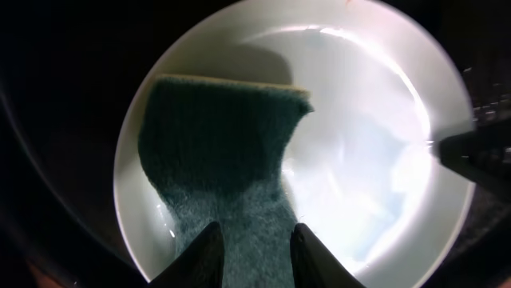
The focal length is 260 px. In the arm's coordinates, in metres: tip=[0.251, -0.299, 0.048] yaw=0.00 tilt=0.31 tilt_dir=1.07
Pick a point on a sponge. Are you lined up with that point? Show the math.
Sponge: pixel (219, 124)
Going straight down, the gripper lands at: (246, 207)
Offset right in the picture ≈ -0.012 m
Offset up in the picture ≈ 0.039 m
Picture right, in the arm's axes = (cos(yaw), sin(yaw)) = (cos(0.00), sin(0.00)) = (1.000, 0.000)
Picture up, in the arm's axes = (-sin(yaw), cos(yaw)) = (0.000, 1.000)
Move = offset right × picture right + offset up × picture up = -0.012 × (1.000, 0.000) + 0.039 × (0.000, 1.000) = (-0.012, 0.039) m
Target = tip + move = (0.251, -0.299) + (-0.012, 0.039) = (0.239, -0.260) m
Distance to move = √((-0.012)² + 0.039²) = 0.041 m
Lined up (within 0.02 m)? 0.041 ≥ 0.02, so no
